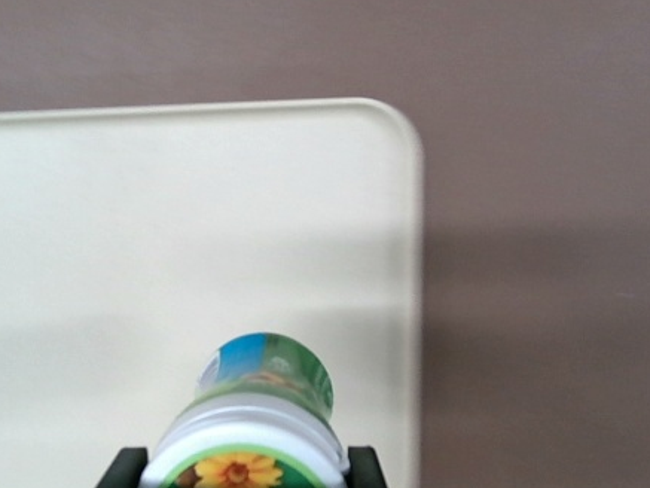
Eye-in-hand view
Input: Can you see the cream tray? Answer yes or no.
Output: Yes
Input: Tell me the distance from the viewpoint to the point at 92,31. Answer in a sentence.
Output: From the lens, the point at 92,31 is about 32 cm away.
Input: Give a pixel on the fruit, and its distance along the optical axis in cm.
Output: I don't see any fruit in this image.
